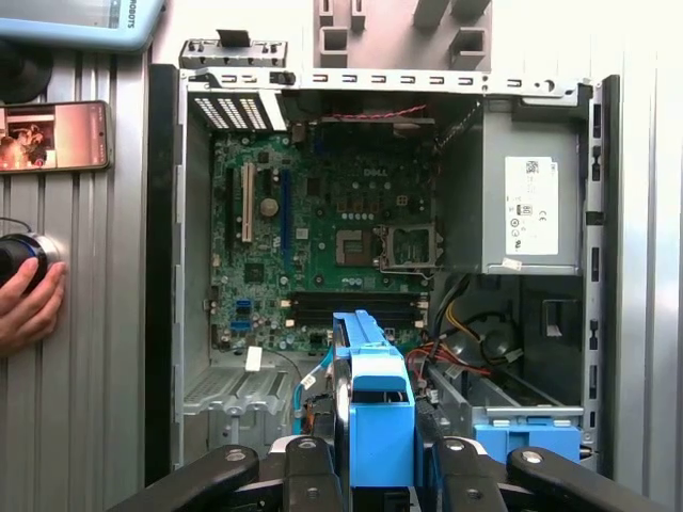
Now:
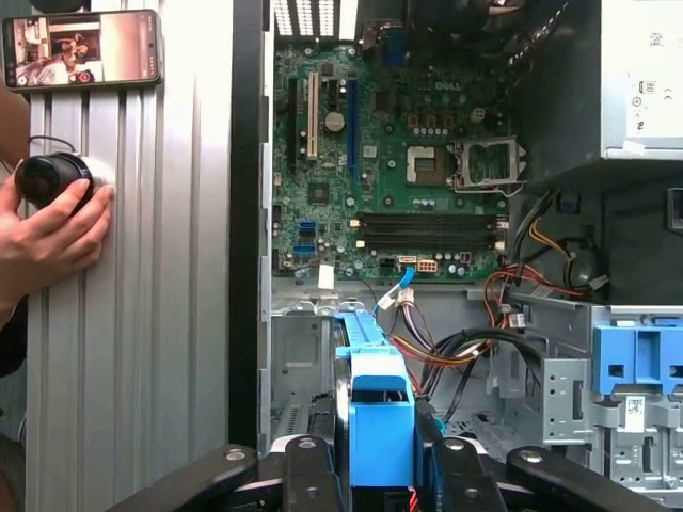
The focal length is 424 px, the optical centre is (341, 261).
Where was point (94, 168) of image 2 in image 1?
[48, 246]
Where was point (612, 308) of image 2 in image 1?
[487, 410]
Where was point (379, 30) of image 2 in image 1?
[308, 125]
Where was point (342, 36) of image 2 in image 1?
[275, 128]
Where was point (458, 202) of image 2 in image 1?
[384, 280]
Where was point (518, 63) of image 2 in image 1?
[439, 152]
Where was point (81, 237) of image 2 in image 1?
[34, 316]
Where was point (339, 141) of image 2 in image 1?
[274, 224]
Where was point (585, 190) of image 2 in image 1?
hidden
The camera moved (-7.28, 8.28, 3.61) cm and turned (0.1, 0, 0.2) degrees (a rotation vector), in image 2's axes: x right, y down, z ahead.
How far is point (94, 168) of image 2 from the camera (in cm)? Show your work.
Match in image 1: (48, 246)
Lens distortion: small
Without the rotation = (48, 246) rotated by (-0.1, 0, -0.2) degrees = (48, 248)
Shift in y = 248 − 168 = 80 px
Pixels from centre = 248 − 261 = -13 px
Depth = (focal length × move down − pixels from centre × move ahead) ÷ shift = (424 × 8.28 − (-13) × 3.61) ÷ 80 = (3510.72 − (-46.93)) ÷ 80 = 3557.65 ÷ 80 = 44.5 cm
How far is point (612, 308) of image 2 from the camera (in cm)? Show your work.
Match in image 1: (487, 410)
Lens distortion: small
Without the rotation = (487, 410) rotated by (-0.1, 0, -0.2) degrees = (488, 410)
Shift in x = 488 − 612 = -124 px
Pixels from centre = 488 − 341 = 147 px
Depth = (focal length × move right − pixels from centre × move ahead) ÷ shift = (424 × (-7.28) − 147 × 3.61) ÷ (-124) = (-3086.72 − 530.67) ÷ (-124) = -3617.39 ÷ (-124) = 29.2 cm
